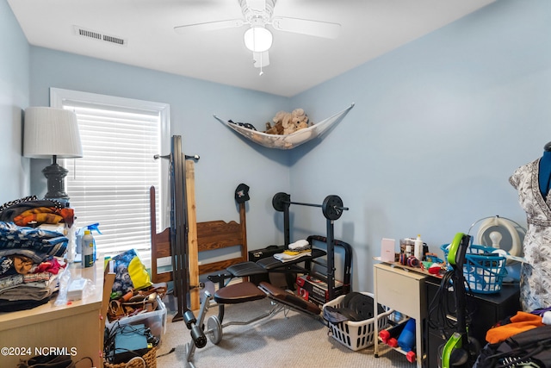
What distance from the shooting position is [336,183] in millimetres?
3158

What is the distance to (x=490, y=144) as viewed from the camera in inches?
75.5

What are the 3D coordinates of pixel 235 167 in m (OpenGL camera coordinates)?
(-0.51, 0.21, -3.45)

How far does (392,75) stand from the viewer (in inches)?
100

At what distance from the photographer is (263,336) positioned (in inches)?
93.8

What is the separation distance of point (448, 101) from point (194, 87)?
2.57 m

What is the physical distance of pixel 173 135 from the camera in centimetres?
297

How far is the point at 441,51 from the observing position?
219 centimetres

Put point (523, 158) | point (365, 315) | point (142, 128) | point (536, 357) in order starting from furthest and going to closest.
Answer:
point (142, 128) → point (365, 315) → point (523, 158) → point (536, 357)

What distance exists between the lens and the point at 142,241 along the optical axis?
2.92 m

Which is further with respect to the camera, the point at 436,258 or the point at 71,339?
the point at 436,258

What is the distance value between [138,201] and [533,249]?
3.21 metres

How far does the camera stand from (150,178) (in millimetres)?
2955

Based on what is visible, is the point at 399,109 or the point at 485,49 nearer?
the point at 485,49

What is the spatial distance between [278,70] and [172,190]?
1.72 metres

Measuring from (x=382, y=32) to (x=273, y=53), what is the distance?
3.19 ft

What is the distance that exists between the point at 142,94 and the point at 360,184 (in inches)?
98.7

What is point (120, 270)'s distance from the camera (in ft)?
7.95

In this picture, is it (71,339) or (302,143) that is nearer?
(71,339)

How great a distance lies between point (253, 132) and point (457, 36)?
2.11 m

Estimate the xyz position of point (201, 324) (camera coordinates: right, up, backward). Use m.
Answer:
(-0.57, -1.07, -2.05)

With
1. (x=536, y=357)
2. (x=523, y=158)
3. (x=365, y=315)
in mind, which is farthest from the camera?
(x=365, y=315)

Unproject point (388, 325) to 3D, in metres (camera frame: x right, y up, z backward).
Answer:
(0.96, -1.19, -2.28)
